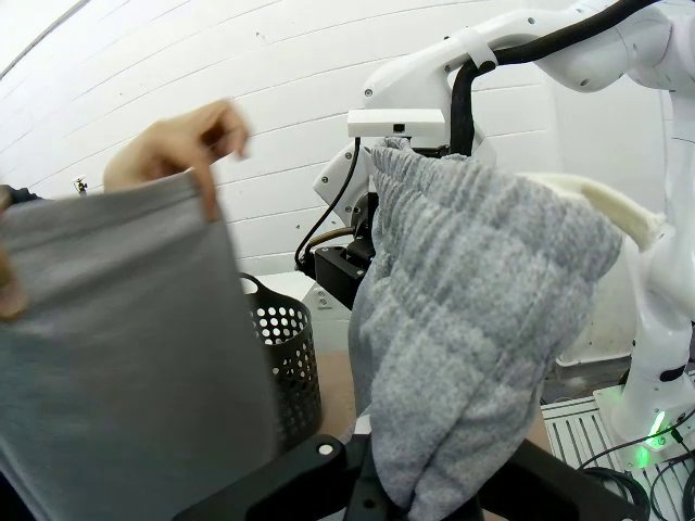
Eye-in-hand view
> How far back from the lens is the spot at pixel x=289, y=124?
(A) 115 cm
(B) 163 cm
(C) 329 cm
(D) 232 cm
B
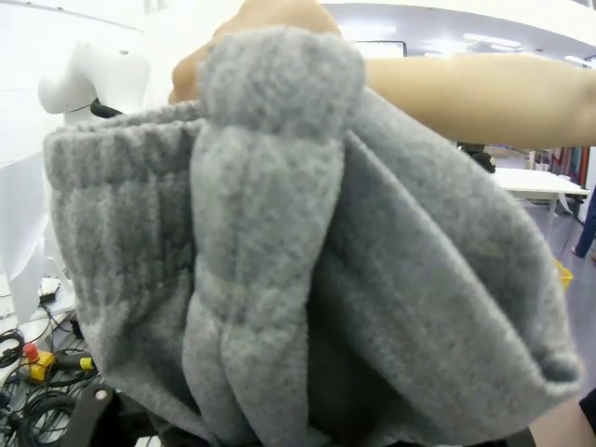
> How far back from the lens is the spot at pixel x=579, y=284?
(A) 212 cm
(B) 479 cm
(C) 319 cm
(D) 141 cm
A
